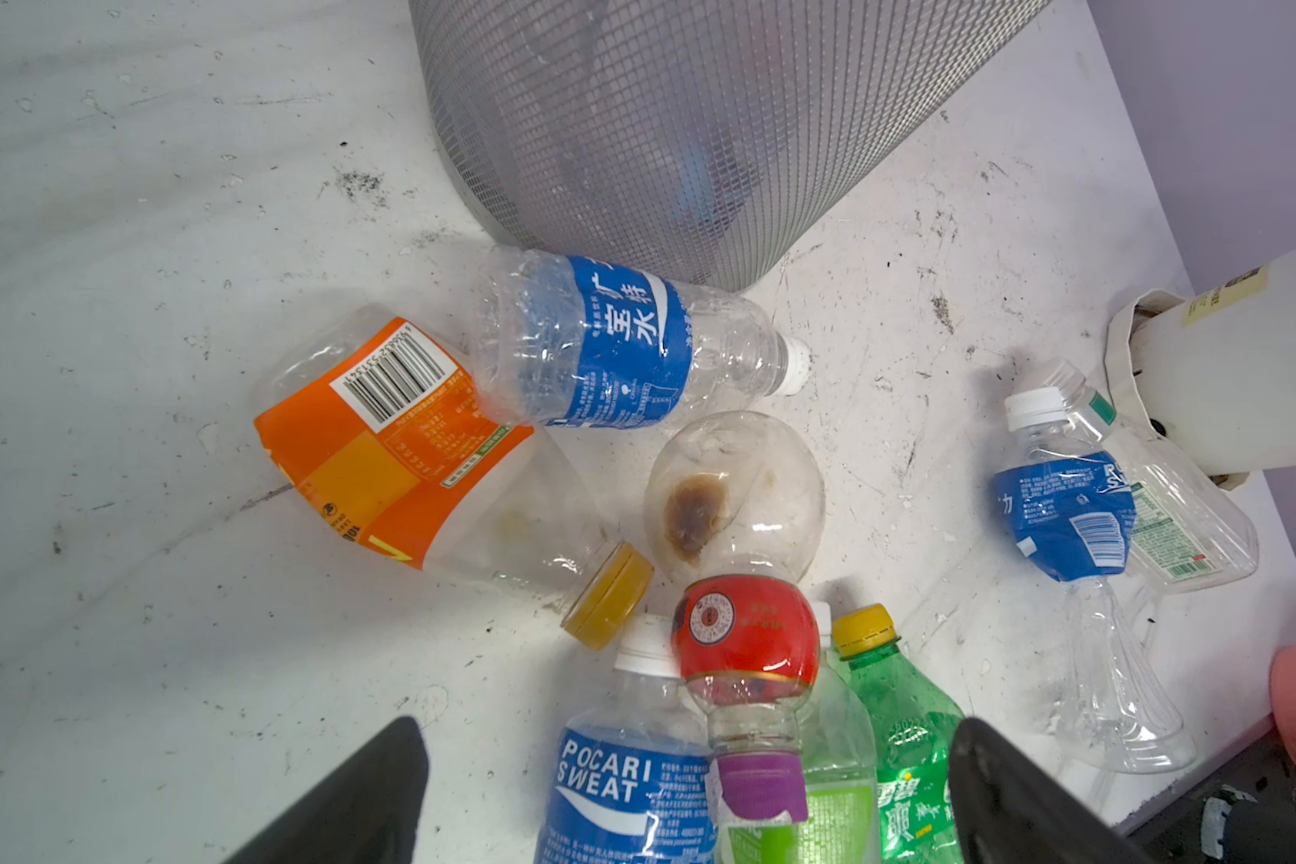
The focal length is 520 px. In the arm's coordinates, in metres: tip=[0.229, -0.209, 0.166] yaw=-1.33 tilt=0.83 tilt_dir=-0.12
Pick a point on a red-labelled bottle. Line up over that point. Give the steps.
Red-labelled bottle: at (734, 495)
Where the gripper would land: (563, 679)
Error right in the picture ≈ 0.054 m
Error up in the picture ≈ 0.067 m
Picture right, in the arm's axes = (cos(yaw), sin(yaw)) = (cos(-1.33), sin(-1.33)) = (0.238, -0.971)
Picture up, in the arm's axes = (-sin(yaw), cos(yaw)) = (0.971, 0.238)
Move = error right × picture right + error up × picture up = 0.054 × (0.238, -0.971) + 0.067 × (0.971, 0.238) = (0.078, -0.036) m
New position = tip + move = (0.229, -0.209) + (0.078, -0.036) = (0.307, -0.245) m
Length of the move = √(0.078² + (-0.036)²) = 0.086 m
Lined up to begin with (within 0.02 m)? 0.086 ≥ 0.02, so no
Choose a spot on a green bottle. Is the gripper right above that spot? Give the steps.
Green bottle: at (914, 713)
Where the gripper would land: (563, 679)
Error right in the picture ≈ 0.152 m
Error up in the picture ≈ -0.017 m
Picture right, in the arm's axes = (cos(yaw), sin(yaw)) = (cos(-1.33), sin(-1.33)) = (0.238, -0.971)
Picture up, in the arm's axes = (-sin(yaw), cos(yaw)) = (0.971, 0.238)
Move = error right × picture right + error up × picture up = 0.152 × (0.238, -0.971) + (-0.017) × (0.971, 0.238) = (0.020, -0.152) m
New position = tip + move = (0.229, -0.209) + (0.020, -0.152) = (0.249, -0.361) m
Length of the move = √(0.020² + (-0.152)²) = 0.153 m
Lined up (within 0.02 m)? 0.153 ≥ 0.02, so no
